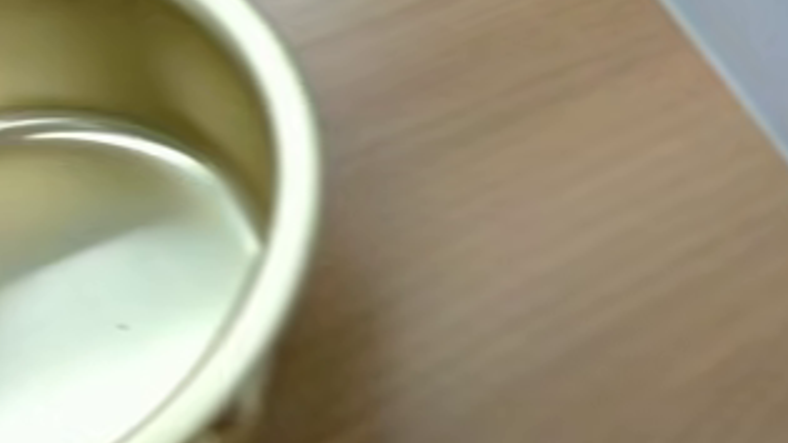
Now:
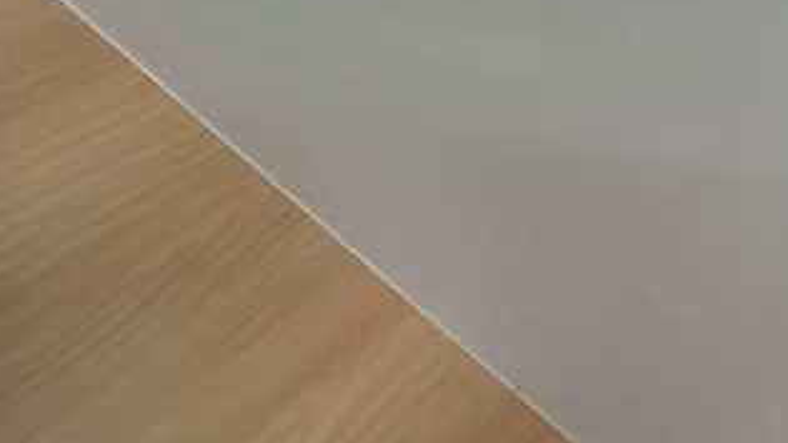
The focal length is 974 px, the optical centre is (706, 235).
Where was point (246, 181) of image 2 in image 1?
out of view
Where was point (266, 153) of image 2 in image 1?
out of view
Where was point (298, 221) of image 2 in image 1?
out of view
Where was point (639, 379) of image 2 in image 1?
out of view
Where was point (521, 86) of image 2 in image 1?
out of view
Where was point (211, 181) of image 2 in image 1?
[784, 241]
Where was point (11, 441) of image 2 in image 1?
out of view
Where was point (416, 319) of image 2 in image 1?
out of view
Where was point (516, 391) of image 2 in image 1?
out of view
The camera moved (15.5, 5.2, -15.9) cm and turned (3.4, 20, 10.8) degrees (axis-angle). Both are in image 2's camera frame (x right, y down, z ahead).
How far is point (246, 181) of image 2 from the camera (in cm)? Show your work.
Match in image 1: out of view, so can't triangulate
Estimated depth ≈ 46.6 cm
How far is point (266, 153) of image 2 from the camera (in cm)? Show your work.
Match in image 1: out of view, so can't triangulate
Estimated depth ≈ 46.3 cm
